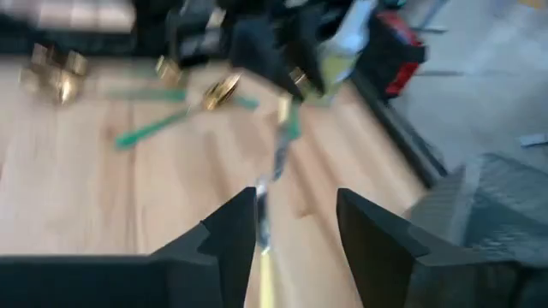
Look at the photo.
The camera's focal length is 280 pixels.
Q1. Give the 3D distance separating pixel column 416, row 27 and pixel column 373, row 36. Round it. Answer in a sentence.
A1. The direct distance between pixel column 416, row 27 and pixel column 373, row 36 works out to 4 ft.

Q2. Find which of pixel column 356, row 251 and pixel column 482, row 98 lies farther from the camera. Answer in a sentence.
A2. Of pixel column 356, row 251 and pixel column 482, row 98, the one with the larger depth is pixel column 482, row 98.

Q3. Next, the distance between pixel column 482, row 98 and pixel column 342, row 15. Round it. Answer in a sentence.
A3. The segment joining pixel column 482, row 98 and pixel column 342, row 15 has a length of 8 ft.

Q4. How far back from the lens is pixel column 373, row 36? Round it. Tell me briefly.
A4. The depth of pixel column 373, row 36 is 6 ft.

Q5. I want to know how far pixel column 342, row 15 is from the camera. Round it. Answer in a sentence.
A5. In camera coordinates, pixel column 342, row 15 has a depth of 1 ft.

Q6. How far does the camera sit from pixel column 384, row 66? Round it. Answer in a sentence.
A6. Judging by eye, pixel column 384, row 66 is 6 ft from the camera.

